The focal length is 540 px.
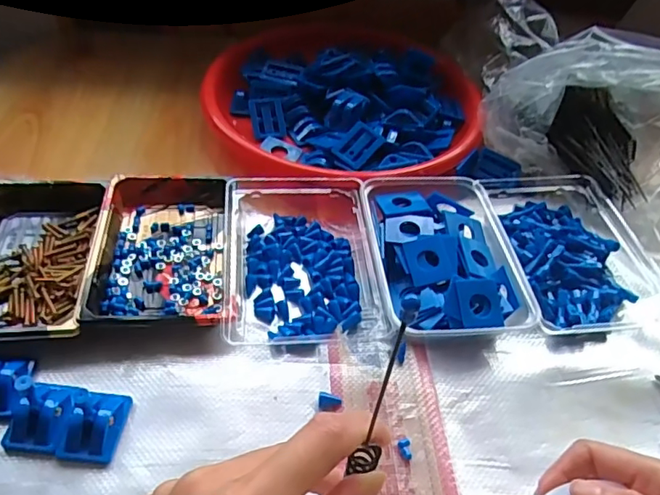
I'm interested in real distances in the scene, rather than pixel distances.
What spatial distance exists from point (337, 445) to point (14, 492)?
23.1 cm

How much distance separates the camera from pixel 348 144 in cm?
53.3

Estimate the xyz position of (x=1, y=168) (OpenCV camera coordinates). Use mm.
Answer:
(-312, -75, 510)

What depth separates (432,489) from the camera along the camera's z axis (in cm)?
33.2

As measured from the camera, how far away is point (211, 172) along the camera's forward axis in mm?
539

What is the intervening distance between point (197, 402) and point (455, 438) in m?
0.175

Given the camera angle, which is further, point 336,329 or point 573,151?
point 573,151

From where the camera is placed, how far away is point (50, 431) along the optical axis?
33.3 centimetres

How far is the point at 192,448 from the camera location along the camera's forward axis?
34.0cm

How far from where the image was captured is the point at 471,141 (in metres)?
0.551

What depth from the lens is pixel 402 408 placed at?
0.368 metres

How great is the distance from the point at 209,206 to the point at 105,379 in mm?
191

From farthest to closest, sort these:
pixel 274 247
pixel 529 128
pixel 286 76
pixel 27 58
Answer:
pixel 27 58 > pixel 286 76 > pixel 529 128 > pixel 274 247

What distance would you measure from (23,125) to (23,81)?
92 millimetres

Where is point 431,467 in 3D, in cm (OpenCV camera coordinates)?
(6.5, 14.0, 34.1)

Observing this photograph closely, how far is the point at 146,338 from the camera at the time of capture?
0.393 meters

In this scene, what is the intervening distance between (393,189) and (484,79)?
22.2 centimetres

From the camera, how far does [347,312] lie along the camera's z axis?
0.416 meters

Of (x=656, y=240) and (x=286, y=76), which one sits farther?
(x=286, y=76)

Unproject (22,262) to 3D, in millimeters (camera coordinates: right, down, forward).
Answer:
(-246, 12, 429)

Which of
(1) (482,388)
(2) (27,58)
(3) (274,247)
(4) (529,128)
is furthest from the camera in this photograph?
(2) (27,58)

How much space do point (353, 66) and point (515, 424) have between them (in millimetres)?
417

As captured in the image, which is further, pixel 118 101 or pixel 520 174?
pixel 118 101
